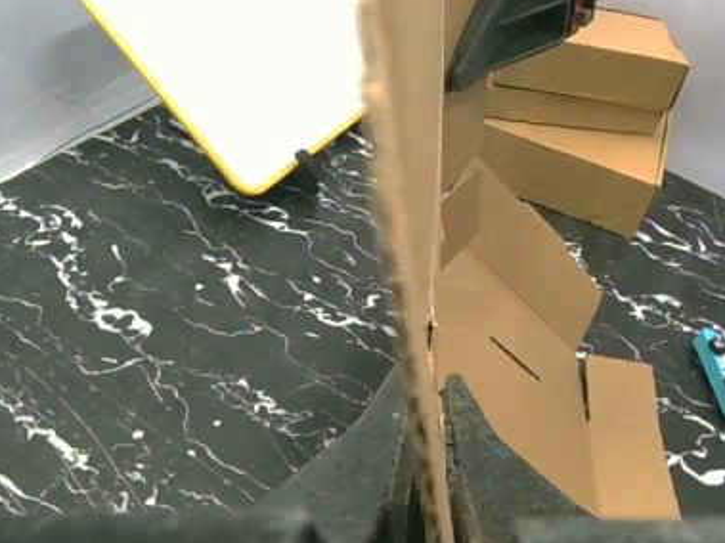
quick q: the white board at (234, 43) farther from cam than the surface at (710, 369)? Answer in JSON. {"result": true}
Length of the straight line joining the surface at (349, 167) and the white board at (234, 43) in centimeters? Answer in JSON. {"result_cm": 15.0}
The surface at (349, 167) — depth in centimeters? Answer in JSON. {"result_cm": 72.7}
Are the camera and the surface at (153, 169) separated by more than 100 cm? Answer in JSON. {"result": false}
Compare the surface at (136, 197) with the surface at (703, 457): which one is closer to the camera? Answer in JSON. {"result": "surface at (703, 457)"}
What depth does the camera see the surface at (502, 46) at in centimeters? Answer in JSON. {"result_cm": 37.2}
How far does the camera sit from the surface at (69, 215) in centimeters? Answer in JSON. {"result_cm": 62.3}
